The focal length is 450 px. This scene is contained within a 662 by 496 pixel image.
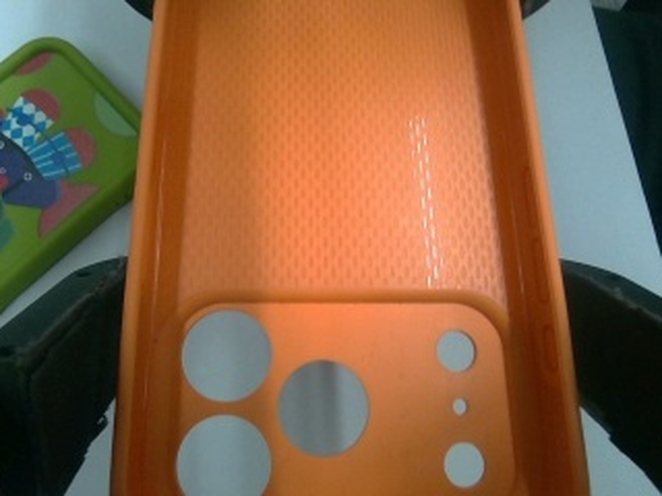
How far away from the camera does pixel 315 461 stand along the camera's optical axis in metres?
0.078

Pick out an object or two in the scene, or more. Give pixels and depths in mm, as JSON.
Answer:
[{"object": "orange phone case", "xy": [336, 187], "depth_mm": 97}]

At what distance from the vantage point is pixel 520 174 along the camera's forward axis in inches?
3.44

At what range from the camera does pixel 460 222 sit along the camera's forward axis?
8.9 cm

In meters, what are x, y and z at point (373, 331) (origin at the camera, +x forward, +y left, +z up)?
(0.091, -0.008, -0.017)

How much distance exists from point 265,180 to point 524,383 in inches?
2.50

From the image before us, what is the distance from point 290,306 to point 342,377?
84mm

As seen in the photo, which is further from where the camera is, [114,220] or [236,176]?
[114,220]

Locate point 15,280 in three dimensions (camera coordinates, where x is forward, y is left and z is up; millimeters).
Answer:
(153, 114, -12)

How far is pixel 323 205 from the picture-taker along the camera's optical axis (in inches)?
3.79

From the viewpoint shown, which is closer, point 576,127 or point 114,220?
point 114,220

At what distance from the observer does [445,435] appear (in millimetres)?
81

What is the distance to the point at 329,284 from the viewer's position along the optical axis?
93mm

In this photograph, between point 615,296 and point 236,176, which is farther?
point 236,176

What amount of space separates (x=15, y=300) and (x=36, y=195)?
1.60 inches

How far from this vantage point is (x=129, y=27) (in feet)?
0.616

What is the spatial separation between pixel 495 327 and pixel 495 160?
3.3 centimetres

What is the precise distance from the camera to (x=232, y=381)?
6.36 inches
